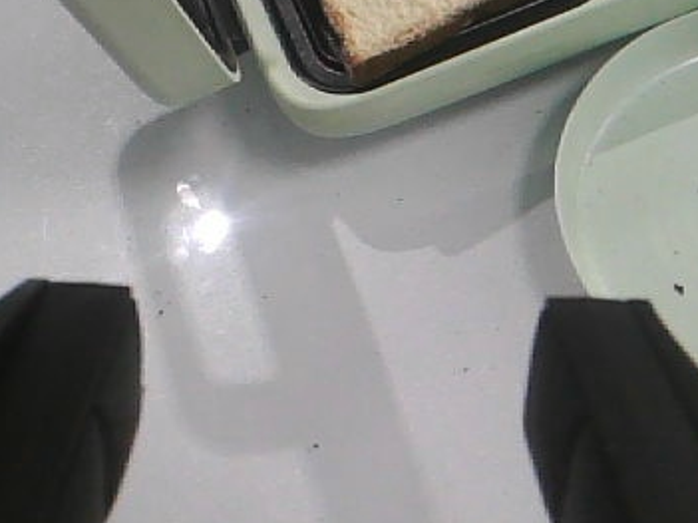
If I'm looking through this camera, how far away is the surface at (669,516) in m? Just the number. 0.082
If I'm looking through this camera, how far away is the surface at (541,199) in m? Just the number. 0.402
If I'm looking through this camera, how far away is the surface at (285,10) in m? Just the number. 0.392
